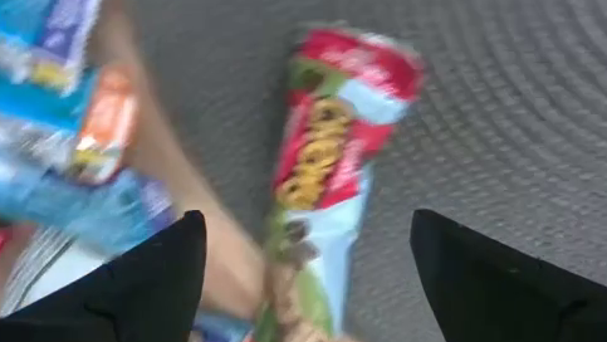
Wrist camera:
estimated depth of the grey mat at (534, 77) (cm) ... 12
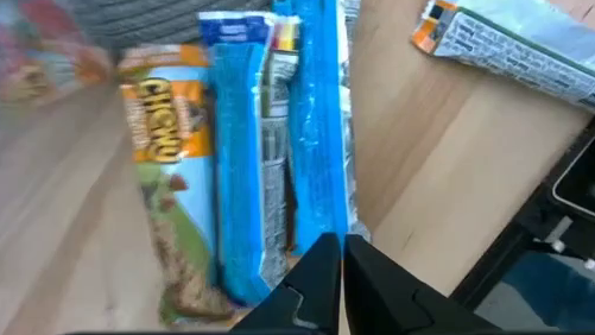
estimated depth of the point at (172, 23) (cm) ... 15
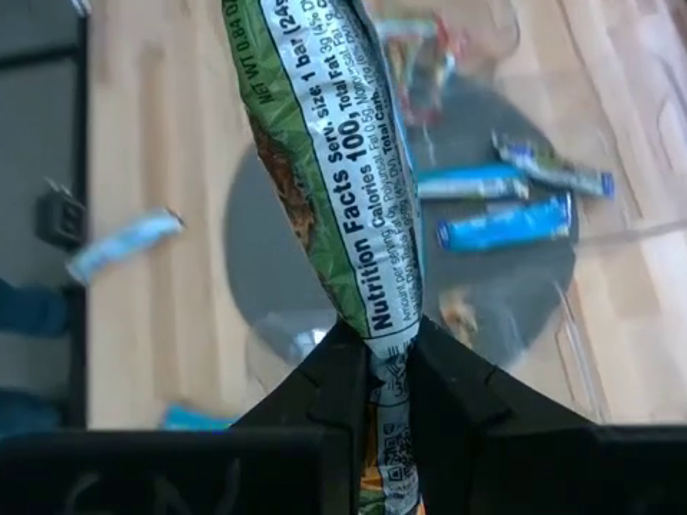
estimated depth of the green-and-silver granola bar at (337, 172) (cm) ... 8
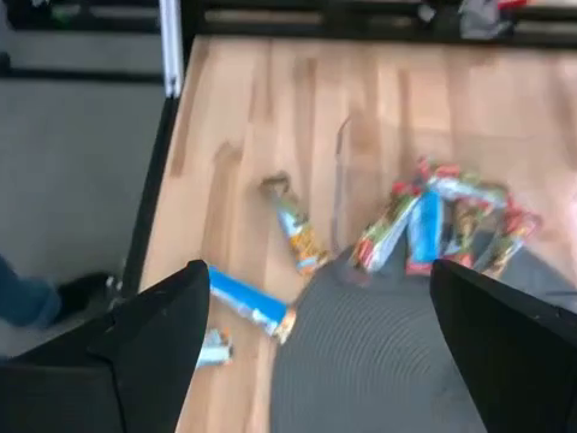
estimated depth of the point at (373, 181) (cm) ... 49
